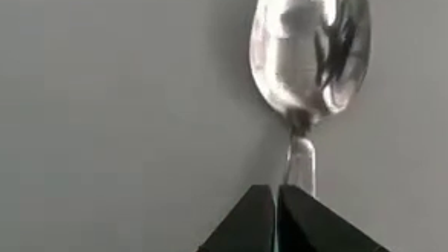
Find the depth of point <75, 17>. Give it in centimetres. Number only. 16.2
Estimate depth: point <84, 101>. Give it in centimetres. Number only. 15.2
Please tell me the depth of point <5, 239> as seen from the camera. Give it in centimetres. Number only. 13.3
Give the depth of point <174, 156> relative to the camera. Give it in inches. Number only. 5.8
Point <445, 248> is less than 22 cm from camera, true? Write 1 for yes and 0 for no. 1
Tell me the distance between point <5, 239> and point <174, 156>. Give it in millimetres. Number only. 51
